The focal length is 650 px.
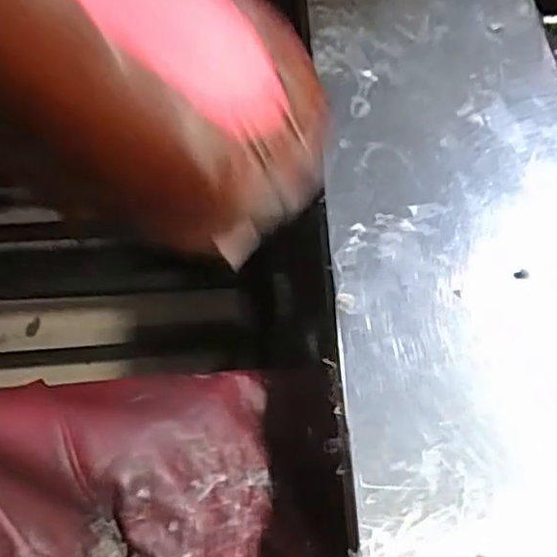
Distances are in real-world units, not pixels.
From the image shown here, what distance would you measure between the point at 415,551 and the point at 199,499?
172 millimetres

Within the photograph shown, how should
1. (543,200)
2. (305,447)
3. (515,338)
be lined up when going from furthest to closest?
(305,447), (543,200), (515,338)

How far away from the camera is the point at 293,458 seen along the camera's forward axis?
0.530 metres

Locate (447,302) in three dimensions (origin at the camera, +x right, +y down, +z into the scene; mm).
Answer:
(117, 17, 441)

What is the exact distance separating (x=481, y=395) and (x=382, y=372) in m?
0.064

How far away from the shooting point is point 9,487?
1.526 feet

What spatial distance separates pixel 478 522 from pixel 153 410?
249mm

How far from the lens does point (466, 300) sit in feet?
1.445

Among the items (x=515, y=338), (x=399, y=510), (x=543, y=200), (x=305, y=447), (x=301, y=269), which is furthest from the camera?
(x=301, y=269)

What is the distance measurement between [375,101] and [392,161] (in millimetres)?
65

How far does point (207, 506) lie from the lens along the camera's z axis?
0.467 m

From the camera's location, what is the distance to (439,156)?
19.77 inches

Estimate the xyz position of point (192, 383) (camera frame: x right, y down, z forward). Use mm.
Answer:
(-67, 84, 522)

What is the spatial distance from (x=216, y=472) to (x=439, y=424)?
175 millimetres

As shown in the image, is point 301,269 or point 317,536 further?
point 301,269

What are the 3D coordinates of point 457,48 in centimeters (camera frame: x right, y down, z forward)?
(15.6, -20.0, 56.4)

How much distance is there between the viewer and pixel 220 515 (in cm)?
46.8

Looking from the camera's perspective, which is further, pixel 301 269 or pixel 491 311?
pixel 301 269

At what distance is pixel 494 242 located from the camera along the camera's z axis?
465 mm

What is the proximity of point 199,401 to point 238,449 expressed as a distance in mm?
48

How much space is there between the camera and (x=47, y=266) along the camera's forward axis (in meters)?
0.865

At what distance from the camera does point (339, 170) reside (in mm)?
506
